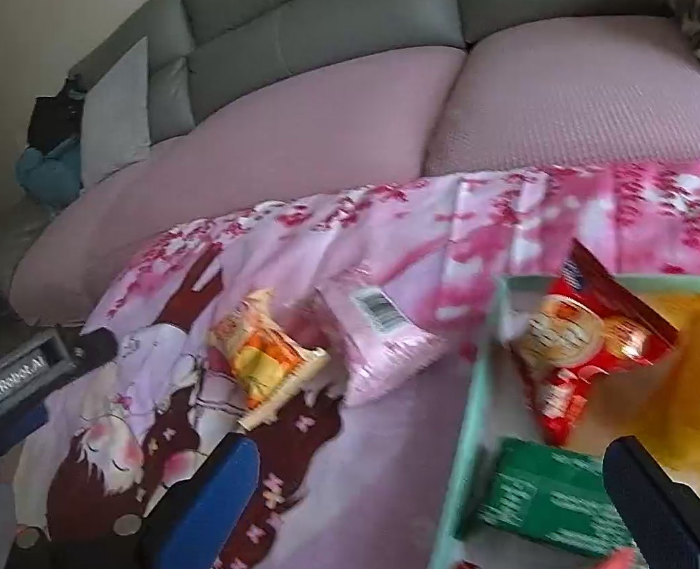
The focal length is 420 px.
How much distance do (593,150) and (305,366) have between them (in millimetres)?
306

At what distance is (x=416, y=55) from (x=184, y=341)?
69.7 cm

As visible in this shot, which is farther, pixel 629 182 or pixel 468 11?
pixel 468 11

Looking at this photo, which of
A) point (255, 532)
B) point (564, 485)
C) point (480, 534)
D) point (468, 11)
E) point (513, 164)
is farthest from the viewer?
point (468, 11)

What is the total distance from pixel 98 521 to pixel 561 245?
0.412m

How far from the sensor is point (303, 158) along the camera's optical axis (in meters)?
0.535

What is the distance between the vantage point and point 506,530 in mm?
135

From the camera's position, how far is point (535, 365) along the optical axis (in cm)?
16.2

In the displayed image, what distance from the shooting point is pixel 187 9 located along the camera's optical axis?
1020 millimetres

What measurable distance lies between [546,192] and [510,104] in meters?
0.186

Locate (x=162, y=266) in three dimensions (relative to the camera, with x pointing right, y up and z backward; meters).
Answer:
(-0.227, 0.024, -0.467)

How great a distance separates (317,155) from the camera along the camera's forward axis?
1.727 feet

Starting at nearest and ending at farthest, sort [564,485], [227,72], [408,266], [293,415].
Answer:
[564,485]
[293,415]
[408,266]
[227,72]

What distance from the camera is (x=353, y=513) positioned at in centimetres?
19.4

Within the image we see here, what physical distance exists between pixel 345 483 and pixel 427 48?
2.788ft

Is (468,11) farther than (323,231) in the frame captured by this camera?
Yes

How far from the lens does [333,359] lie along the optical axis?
0.270 meters

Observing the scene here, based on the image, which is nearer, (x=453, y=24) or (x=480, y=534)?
(x=480, y=534)

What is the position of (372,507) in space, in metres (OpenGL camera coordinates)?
(0.008, -0.113, -0.192)

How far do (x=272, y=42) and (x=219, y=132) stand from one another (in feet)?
0.960

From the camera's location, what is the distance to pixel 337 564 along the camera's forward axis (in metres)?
0.178

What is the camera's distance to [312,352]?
0.250 metres

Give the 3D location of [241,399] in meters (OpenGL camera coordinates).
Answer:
(-0.079, -0.079, -0.281)
